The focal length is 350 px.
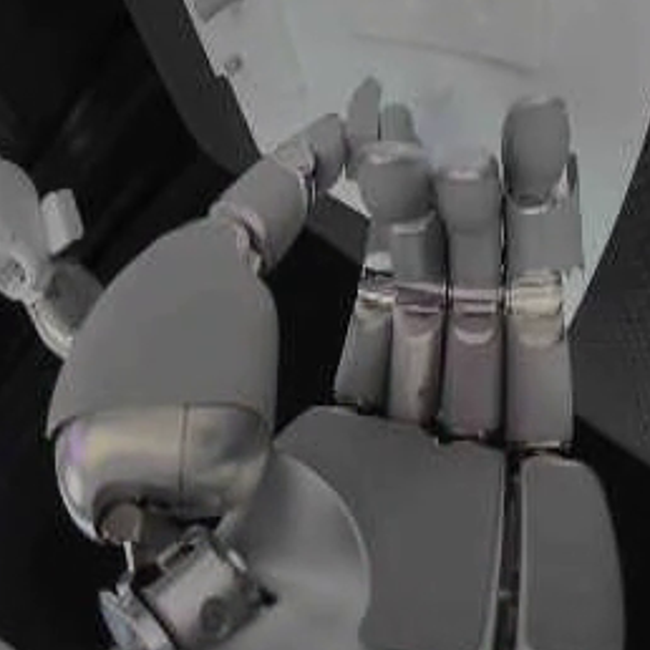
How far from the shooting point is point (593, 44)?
0.296 feet

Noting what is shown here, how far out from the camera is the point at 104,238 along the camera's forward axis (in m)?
1.293

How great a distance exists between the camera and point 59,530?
825 mm

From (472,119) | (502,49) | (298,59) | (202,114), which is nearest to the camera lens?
(502,49)

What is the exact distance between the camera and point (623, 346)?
7.49 inches

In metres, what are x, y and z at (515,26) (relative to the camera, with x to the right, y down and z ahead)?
(0.079, -0.092, 0.103)

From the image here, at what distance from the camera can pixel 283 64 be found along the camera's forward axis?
23.1 cm

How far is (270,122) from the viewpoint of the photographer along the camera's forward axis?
0.339 m

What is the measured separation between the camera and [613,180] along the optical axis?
124mm

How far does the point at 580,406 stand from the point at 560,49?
27.7cm

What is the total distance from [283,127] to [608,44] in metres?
0.298

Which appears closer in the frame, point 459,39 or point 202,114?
point 459,39

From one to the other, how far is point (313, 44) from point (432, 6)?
105 millimetres

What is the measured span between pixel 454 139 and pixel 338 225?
9.14 inches

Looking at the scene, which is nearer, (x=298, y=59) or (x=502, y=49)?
(x=502, y=49)

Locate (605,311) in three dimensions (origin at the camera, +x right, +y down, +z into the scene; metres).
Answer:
(0.185, 0.004, 0.186)

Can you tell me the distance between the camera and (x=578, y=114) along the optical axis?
11.7cm

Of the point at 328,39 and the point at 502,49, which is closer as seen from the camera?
the point at 502,49

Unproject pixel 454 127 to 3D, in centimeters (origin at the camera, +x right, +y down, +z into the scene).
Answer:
(7.5, -8.7, 17.2)

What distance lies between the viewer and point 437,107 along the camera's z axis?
17.2 centimetres

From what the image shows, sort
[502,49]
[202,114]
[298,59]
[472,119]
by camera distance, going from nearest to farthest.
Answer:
1. [502,49]
2. [472,119]
3. [298,59]
4. [202,114]

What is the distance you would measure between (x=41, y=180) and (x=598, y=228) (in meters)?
1.420

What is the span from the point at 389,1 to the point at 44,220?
0.315m
